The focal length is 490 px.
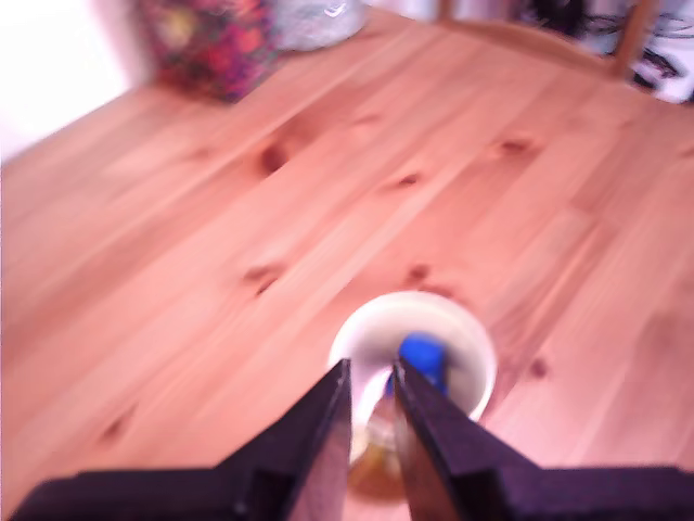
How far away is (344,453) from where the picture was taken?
4.21 inches

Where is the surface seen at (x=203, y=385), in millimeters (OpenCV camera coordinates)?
(-100, 83, 334)

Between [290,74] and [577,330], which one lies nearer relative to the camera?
[577,330]

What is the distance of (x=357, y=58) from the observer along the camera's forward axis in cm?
57.8

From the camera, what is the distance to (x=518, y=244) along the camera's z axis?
1.282ft

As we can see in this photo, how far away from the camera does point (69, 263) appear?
0.411 metres

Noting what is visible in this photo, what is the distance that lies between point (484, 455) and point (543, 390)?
26.5cm

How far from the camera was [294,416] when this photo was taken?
0.310 ft

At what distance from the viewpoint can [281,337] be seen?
0.353 metres

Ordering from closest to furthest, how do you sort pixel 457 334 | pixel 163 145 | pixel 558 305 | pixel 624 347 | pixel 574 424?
1. pixel 457 334
2. pixel 574 424
3. pixel 624 347
4. pixel 558 305
5. pixel 163 145

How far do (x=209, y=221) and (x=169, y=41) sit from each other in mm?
234

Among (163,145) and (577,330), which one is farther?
(163,145)

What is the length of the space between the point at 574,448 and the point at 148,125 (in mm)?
491

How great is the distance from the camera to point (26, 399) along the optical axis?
33.7cm

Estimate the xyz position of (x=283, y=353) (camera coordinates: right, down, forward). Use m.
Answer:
(-0.047, 0.063, 0.345)

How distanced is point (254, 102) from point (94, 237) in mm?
222

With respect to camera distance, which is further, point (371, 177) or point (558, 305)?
point (371, 177)

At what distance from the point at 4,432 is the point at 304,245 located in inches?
9.55

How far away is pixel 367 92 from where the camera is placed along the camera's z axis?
1.751ft

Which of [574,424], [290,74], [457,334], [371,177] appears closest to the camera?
[457,334]

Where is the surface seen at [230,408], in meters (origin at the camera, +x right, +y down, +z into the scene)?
(-0.079, 0.095, 0.323)

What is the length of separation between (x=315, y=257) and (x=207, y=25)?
0.270m

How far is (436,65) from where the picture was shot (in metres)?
0.557
